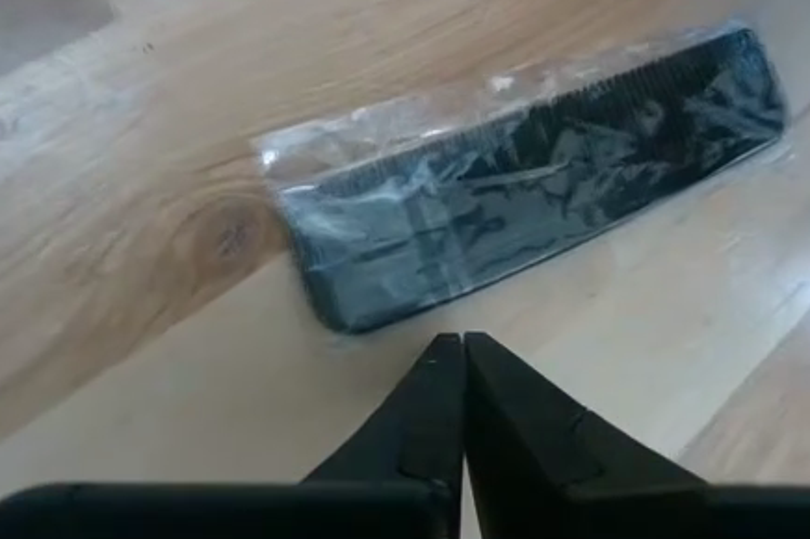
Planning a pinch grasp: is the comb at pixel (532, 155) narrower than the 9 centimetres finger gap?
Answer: Yes
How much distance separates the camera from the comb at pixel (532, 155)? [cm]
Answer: ~12.2 centimetres
